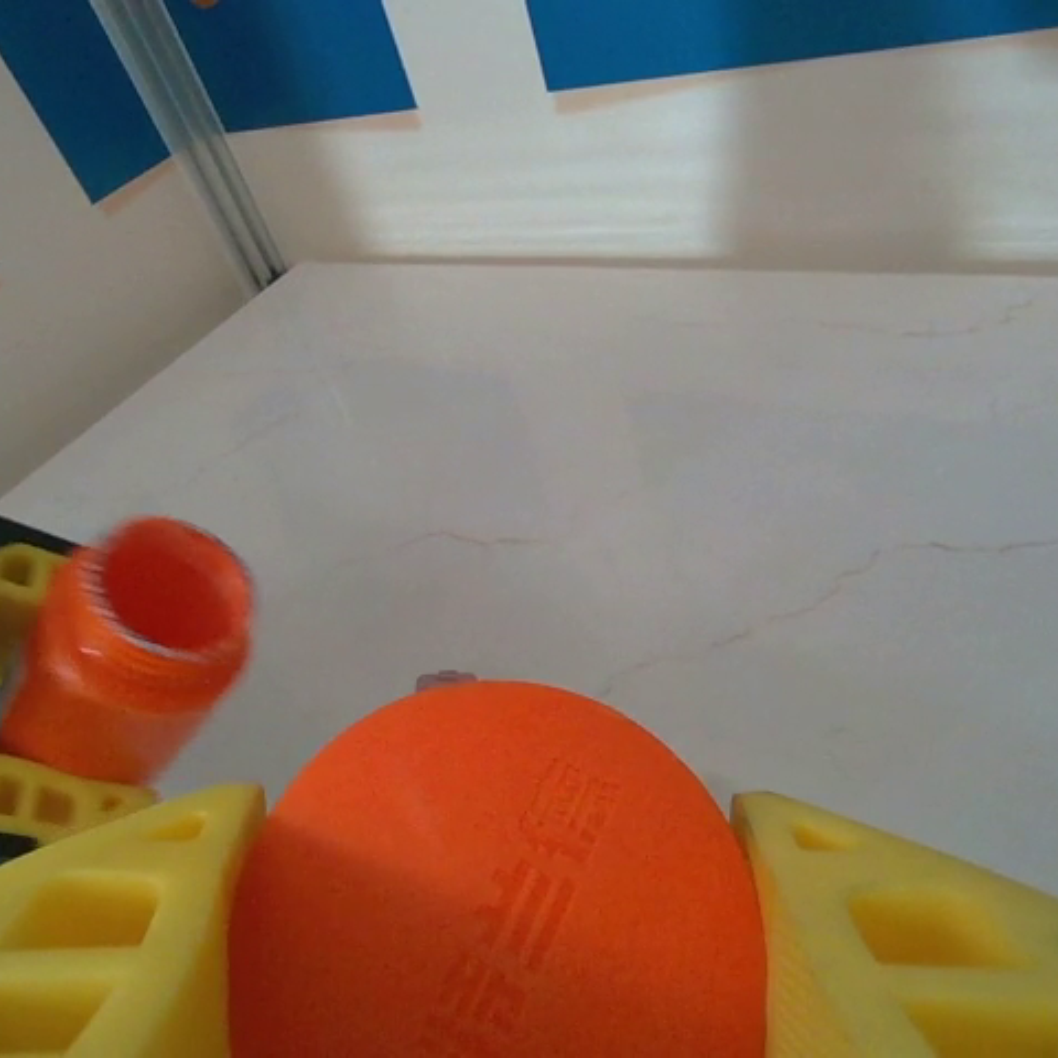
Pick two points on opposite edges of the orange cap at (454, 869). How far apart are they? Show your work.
Physical span ≈ 4.6 cm
Edge pixels: (247, 869), (748, 869)
Span in pixels = 748 - 247 = 501 px
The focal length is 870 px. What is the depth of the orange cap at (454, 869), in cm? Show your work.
Distance from the camera = focal length * physical span / span in pixels = 870 * 4.6 / 501 = 8.0 cm
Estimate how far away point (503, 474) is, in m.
0.511
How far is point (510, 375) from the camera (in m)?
0.589
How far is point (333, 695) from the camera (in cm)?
42.0
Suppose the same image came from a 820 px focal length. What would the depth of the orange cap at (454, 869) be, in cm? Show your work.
Distance from the camera = focal length * physical span / span in pixels = 820 * 4.6 / 501 = 7.5 cm
